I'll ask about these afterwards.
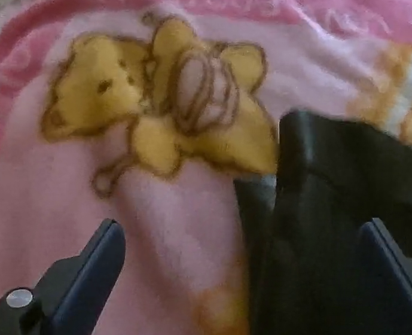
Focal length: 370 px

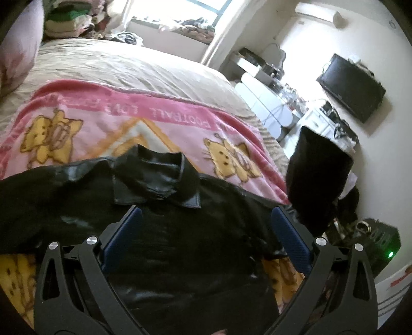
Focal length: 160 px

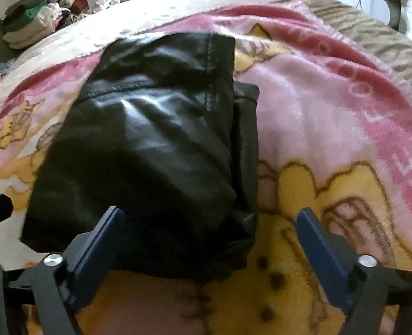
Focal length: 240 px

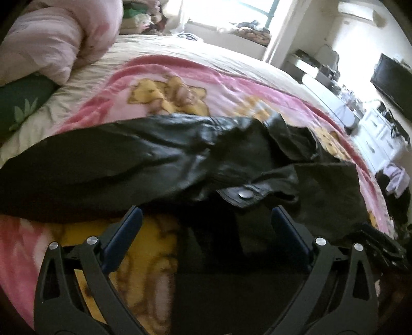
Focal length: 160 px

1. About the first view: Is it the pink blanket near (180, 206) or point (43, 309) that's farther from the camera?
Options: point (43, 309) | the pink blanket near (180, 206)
the pink blanket near (180, 206)
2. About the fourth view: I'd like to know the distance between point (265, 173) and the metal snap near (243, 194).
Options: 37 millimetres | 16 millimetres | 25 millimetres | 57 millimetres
57 millimetres
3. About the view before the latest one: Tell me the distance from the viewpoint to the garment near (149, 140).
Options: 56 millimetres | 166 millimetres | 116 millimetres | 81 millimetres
166 millimetres
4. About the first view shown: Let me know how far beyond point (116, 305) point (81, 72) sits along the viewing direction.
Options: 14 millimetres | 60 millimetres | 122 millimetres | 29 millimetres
122 millimetres
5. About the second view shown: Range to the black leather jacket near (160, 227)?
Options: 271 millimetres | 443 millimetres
271 millimetres
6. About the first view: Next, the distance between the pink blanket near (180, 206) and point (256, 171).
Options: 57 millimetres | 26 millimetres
57 millimetres
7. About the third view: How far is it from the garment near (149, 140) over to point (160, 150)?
15 millimetres
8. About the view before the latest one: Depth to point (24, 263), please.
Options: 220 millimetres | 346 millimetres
220 millimetres
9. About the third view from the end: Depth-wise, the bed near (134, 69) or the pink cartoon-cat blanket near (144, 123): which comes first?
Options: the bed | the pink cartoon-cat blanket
the pink cartoon-cat blanket
